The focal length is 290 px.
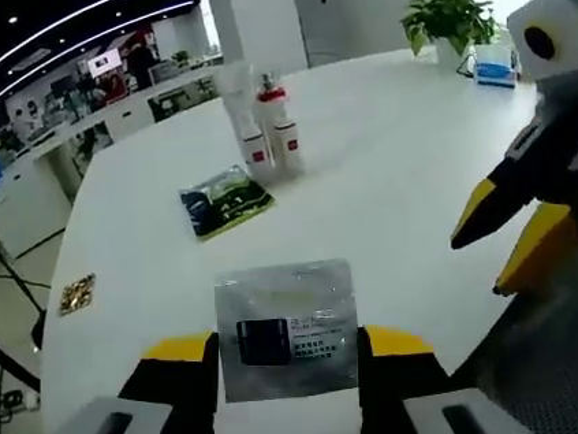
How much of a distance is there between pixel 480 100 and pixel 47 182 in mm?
2973

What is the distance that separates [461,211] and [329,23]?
3.396m

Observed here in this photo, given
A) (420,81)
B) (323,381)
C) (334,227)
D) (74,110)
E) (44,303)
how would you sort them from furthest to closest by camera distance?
(74,110) → (44,303) → (420,81) → (334,227) → (323,381)

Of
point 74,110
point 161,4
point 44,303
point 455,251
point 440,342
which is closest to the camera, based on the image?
point 440,342

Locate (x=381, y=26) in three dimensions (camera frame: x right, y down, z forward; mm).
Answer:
(959, -1897, 2341)

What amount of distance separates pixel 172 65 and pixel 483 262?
13.860 feet

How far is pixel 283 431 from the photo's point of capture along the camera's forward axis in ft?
0.519

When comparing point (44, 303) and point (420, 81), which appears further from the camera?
point (44, 303)

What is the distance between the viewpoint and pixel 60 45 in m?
3.307

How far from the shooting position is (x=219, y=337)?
0.108 m

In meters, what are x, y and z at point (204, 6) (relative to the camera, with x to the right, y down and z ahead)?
(-1.567, -3.885, 4.135)

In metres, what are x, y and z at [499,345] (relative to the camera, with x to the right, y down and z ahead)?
(0.165, 0.104, 0.165)

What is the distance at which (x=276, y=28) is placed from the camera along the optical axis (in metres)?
2.419

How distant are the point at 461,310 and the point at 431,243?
0.277 ft

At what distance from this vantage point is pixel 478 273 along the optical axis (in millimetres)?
224

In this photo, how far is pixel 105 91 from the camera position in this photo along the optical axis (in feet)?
11.444

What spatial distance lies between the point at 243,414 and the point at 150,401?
14.3cm

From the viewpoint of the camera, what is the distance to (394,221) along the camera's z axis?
308mm

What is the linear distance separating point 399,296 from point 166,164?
21.31 inches

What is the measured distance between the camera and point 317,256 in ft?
0.952

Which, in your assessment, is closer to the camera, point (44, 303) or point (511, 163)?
point (511, 163)

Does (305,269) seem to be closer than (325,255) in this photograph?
Yes

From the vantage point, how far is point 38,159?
1.847 meters
